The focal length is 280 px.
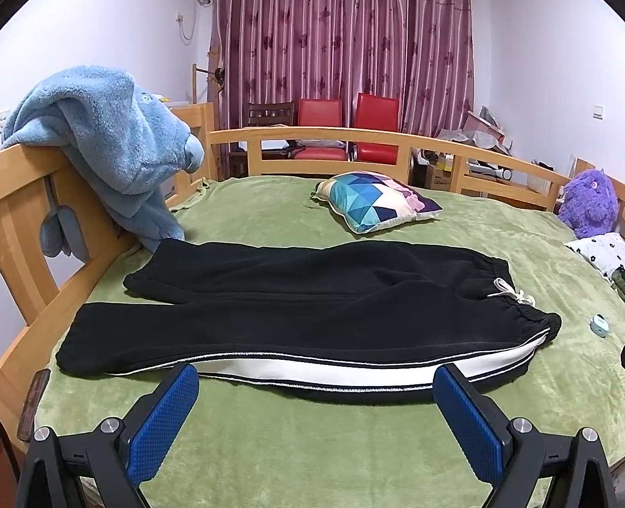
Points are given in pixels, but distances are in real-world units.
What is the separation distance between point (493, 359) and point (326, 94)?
2.422 m

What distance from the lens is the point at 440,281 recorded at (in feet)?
1.815

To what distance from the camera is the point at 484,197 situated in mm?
1210

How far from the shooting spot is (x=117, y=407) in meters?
0.291

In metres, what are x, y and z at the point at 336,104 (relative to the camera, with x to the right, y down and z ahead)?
(0.196, -1.271, 2.159)

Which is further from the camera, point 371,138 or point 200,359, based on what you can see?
point 371,138

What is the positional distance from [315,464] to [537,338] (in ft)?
1.356

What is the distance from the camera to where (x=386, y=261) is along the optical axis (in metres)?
0.641

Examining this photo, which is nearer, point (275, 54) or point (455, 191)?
point (455, 191)

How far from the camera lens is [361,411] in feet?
1.079

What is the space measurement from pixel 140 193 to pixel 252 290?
0.344 metres

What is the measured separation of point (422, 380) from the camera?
344 mm

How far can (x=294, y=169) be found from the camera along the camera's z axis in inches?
48.58

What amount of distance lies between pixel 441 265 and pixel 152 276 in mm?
673

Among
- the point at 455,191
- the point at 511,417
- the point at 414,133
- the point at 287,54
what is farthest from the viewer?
the point at 414,133

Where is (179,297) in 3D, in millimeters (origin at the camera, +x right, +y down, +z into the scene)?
(-266, 83, 518)

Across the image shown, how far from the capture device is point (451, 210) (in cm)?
102.0

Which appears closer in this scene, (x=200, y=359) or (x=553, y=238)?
(x=200, y=359)

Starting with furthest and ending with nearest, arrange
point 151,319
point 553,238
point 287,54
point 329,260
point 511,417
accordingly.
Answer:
point 287,54
point 553,238
point 329,260
point 151,319
point 511,417

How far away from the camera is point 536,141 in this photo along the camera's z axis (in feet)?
4.954

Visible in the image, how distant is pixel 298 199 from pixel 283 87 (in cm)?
172.2

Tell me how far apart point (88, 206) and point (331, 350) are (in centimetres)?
65.6

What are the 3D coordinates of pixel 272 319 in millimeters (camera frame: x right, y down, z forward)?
(-69, 111, 475)
